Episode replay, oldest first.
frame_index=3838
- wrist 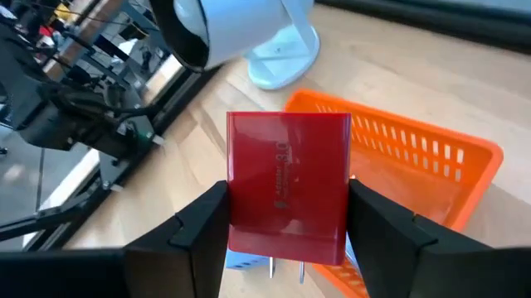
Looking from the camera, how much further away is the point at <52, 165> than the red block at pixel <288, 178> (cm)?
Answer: roughly 298.2 centimetres
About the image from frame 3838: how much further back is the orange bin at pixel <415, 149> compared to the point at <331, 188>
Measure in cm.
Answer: roughly 9.8 centimetres
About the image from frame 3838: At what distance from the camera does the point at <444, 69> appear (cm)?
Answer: roughly 23.5 centimetres
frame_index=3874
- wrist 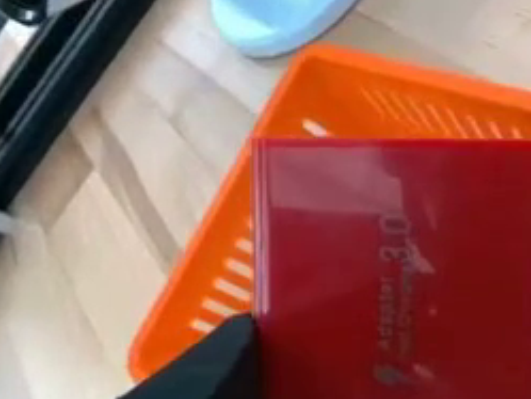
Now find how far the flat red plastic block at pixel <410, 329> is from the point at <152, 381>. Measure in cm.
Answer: roughly 3.5 centimetres
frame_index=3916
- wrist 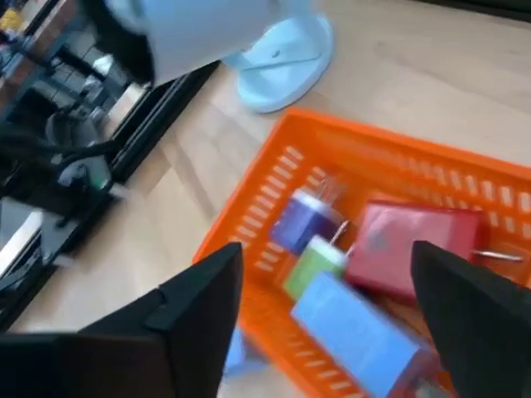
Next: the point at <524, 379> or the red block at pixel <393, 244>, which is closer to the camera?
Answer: the point at <524, 379>
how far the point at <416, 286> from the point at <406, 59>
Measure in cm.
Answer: roughly 19.9 centimetres
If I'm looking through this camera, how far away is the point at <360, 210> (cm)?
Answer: roughly 21.8 centimetres
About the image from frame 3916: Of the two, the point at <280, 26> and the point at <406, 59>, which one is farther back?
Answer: the point at <280, 26>
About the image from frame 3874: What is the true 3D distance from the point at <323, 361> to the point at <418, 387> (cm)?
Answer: roughly 1.4 centimetres
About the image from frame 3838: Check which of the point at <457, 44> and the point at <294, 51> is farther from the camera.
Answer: the point at <294, 51>
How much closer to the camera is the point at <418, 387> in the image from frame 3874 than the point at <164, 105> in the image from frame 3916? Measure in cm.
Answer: 32.8 centimetres
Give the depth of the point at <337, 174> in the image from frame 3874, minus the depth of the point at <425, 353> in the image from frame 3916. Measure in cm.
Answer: -3.3 centimetres
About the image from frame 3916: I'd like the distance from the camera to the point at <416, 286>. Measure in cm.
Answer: roughly 9.9 centimetres
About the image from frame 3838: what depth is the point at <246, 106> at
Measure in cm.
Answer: roughly 36.3 centimetres
